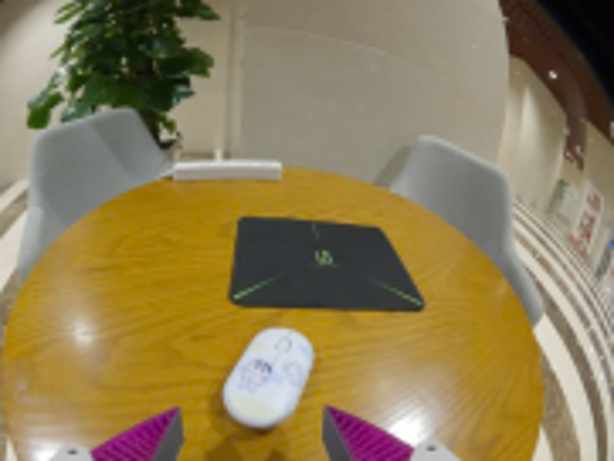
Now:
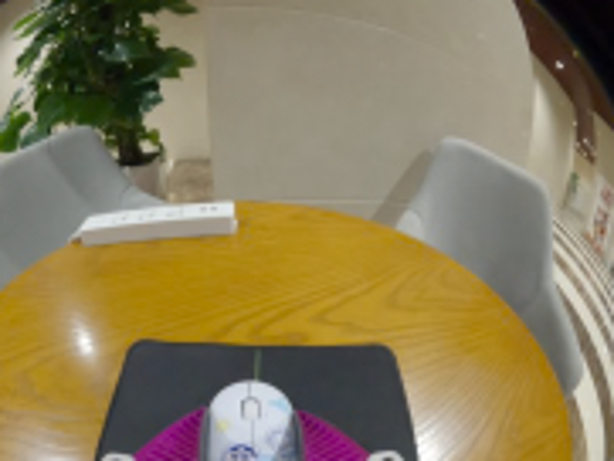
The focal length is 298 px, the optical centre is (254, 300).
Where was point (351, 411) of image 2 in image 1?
[366, 248]
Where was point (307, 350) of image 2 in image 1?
[338, 226]
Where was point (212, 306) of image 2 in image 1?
[280, 208]
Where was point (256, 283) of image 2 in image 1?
[302, 201]
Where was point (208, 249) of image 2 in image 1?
[268, 185]
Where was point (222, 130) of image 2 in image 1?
[250, 121]
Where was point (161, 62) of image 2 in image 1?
[192, 61]
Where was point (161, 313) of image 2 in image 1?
[251, 209]
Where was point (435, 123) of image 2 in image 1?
[415, 125]
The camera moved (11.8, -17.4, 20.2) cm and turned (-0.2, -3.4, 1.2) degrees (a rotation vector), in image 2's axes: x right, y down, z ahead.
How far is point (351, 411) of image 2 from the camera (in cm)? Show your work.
Same point in image 1: (366, 248)
Lens distortion: too large to triangulate
Estimated depth ≈ 21.7 cm
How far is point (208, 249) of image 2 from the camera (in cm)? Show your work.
Same point in image 1: (268, 185)
Lens distortion: too large to triangulate
Estimated depth ≈ 38.2 cm
